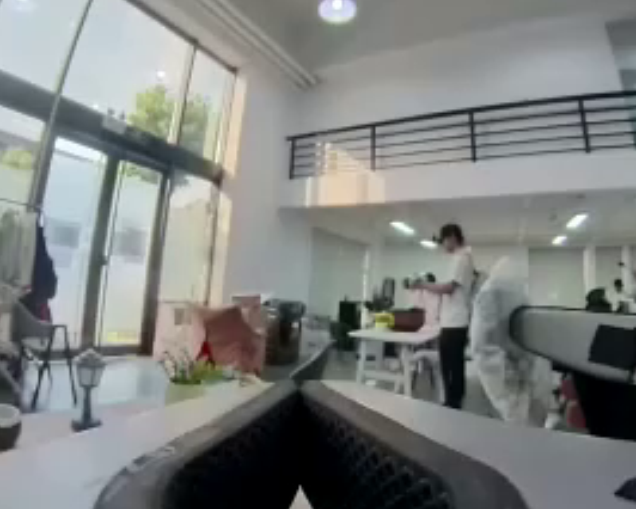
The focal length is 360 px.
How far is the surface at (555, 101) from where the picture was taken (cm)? 436.4 cm
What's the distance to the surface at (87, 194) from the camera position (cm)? 354.6 cm
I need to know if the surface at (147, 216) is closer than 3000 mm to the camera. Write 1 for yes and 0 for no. 0
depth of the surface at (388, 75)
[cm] 565.2 cm
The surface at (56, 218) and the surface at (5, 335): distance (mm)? 1434 mm
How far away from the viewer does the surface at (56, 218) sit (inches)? 127.7 in
